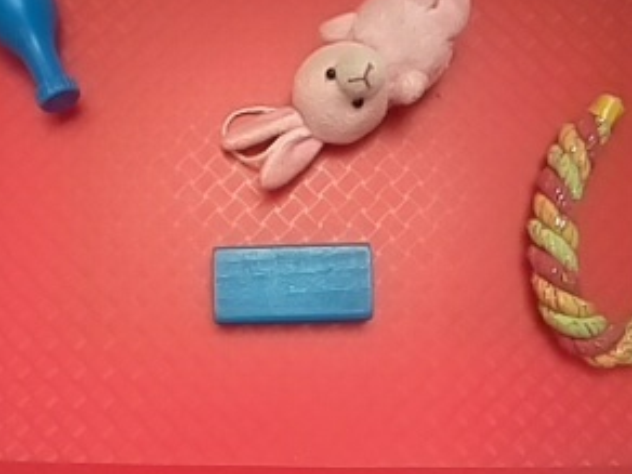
Along the camera's viewing axis, the spot at pixel (252, 412) is twenty-nine centimetres out.
From where the picture was taken, the flat blue block near (293, 284) is about twenty-nine centimetres away.
The spot at pixel (509, 48) is at a depth of thirty-two centimetres.
The actual distance between the flat blue block near (293, 284) and the pink plush rabbit near (366, 76) is close to nine centimetres.
Relative to the camera, the red tray near (16, 418) sits at a depth of twenty-eight centimetres.
